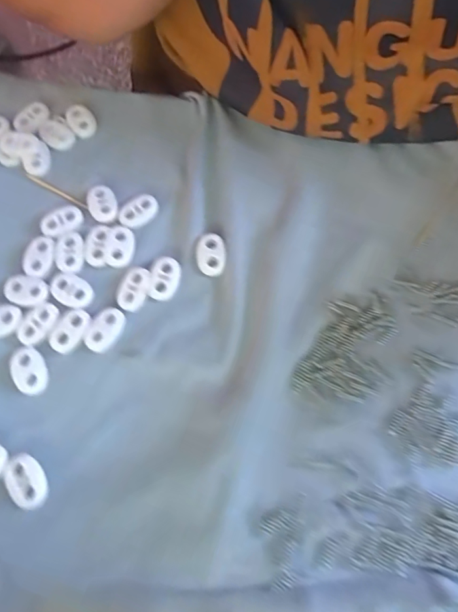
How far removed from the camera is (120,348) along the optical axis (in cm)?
22.6

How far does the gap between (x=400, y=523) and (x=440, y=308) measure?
9.9 cm

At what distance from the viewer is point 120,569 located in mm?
204

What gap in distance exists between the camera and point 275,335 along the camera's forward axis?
0.23 m

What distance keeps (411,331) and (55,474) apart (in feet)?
0.58

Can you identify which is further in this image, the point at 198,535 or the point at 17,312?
the point at 17,312

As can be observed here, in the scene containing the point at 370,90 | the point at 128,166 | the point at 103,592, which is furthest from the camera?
the point at 128,166

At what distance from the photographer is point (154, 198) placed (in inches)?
9.74

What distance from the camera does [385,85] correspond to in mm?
227

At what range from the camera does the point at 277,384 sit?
22.1cm

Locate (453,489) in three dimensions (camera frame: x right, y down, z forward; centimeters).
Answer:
(9.7, 7.7, 21.5)

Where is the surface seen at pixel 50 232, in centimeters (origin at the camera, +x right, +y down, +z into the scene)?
(-9.5, -3.9, 24.0)

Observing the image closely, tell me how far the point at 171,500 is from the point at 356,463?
0.08 metres

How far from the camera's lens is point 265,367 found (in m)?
0.22

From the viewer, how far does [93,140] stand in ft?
0.85

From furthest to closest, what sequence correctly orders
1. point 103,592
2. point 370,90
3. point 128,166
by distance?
1. point 128,166
2. point 370,90
3. point 103,592

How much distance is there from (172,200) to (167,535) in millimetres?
157

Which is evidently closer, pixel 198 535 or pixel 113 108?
pixel 198 535

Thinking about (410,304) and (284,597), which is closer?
(284,597)

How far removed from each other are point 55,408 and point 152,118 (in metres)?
0.17

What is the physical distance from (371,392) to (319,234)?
0.08 meters

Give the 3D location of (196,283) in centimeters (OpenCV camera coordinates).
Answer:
(-1.7, -1.2, 23.7)

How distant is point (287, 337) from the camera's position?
0.23 metres
